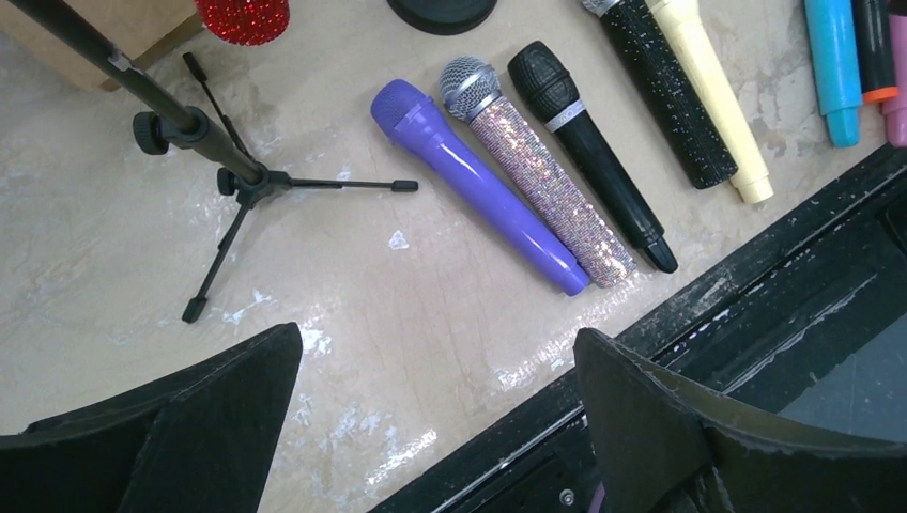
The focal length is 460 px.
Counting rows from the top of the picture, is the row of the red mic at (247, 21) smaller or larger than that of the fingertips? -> smaller
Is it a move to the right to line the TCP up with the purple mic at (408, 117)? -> no
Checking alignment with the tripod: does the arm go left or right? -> left
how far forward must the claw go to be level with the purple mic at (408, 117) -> 239 millimetres
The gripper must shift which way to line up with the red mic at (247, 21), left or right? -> left
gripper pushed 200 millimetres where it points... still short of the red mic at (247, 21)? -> no
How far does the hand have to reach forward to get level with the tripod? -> 112 millimetres
